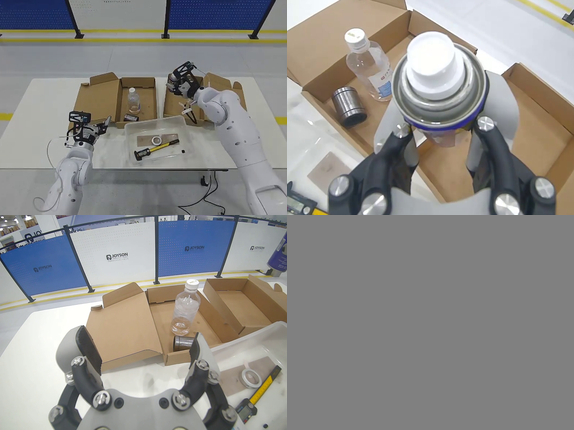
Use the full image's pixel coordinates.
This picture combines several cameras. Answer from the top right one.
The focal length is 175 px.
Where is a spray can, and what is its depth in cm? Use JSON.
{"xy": [437, 80], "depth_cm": 6.5}
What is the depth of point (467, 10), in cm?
176.4
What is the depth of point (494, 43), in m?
1.581
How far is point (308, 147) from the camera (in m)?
0.344
